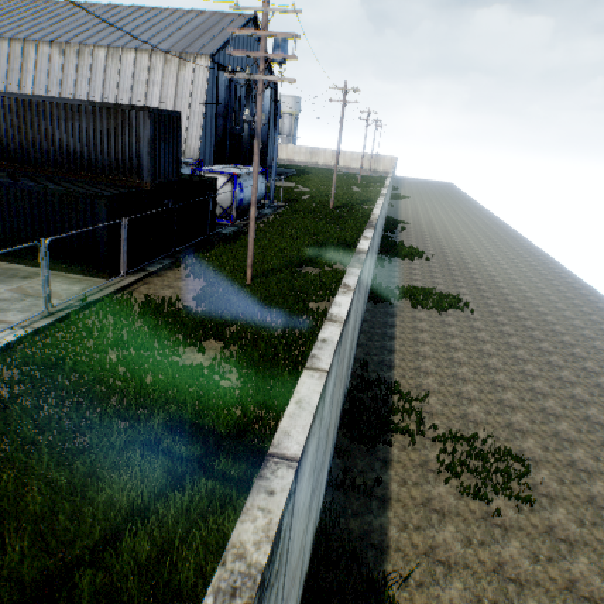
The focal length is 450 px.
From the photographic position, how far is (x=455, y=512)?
7.78 meters

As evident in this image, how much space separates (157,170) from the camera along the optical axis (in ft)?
57.8

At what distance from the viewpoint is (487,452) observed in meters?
9.13

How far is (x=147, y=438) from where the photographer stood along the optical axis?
8236mm

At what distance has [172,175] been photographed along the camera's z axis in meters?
19.0

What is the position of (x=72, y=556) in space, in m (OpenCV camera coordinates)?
(-2.94, 3.27, 6.01)

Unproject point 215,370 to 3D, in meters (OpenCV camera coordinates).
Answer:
(-2.15, 1.69, 11.39)

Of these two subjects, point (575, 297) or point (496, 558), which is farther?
point (575, 297)

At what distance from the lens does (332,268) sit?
20.3 metres

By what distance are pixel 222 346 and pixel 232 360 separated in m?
0.53

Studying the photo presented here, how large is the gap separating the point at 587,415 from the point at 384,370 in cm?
500

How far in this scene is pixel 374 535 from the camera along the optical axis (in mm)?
7191

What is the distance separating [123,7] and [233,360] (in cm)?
5442

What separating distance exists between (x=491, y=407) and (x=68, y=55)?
47.7m

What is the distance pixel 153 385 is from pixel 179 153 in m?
12.3

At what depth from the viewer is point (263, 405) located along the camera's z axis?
9.92m

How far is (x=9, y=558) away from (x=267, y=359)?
22.1 ft

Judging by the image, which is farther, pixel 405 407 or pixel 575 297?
pixel 575 297

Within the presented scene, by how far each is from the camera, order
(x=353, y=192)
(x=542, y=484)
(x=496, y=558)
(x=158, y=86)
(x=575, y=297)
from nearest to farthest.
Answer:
(x=496, y=558) → (x=542, y=484) → (x=575, y=297) → (x=158, y=86) → (x=353, y=192)

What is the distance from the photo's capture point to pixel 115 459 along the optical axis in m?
8.02

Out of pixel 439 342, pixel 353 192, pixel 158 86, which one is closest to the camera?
pixel 439 342

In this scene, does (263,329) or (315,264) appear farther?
(315,264)

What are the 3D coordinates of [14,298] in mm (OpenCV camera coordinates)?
(-8691, -132, 13835)
